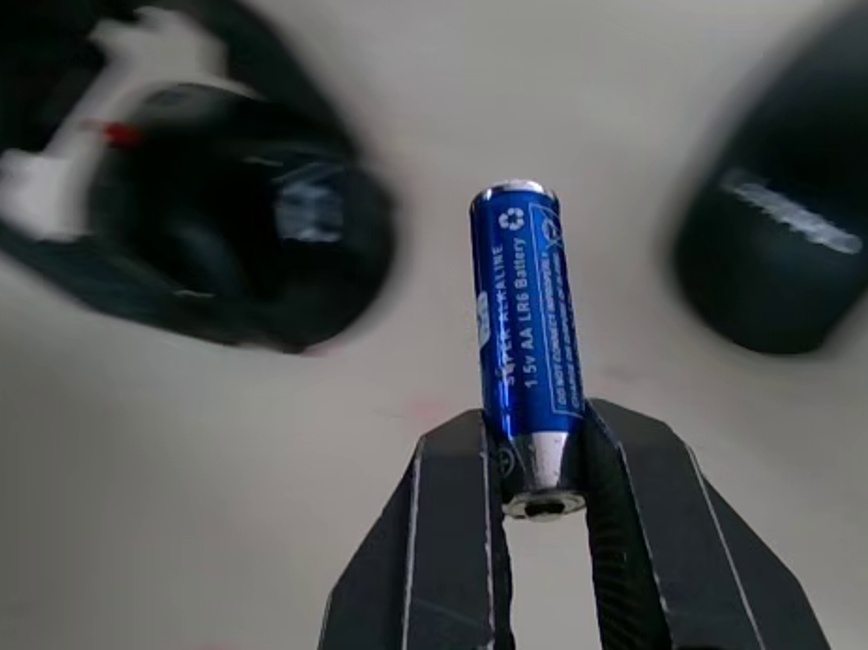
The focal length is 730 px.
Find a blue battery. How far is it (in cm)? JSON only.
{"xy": [523, 339], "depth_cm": 10.0}
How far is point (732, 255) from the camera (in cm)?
17.2
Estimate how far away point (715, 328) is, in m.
0.18
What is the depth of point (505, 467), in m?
0.09
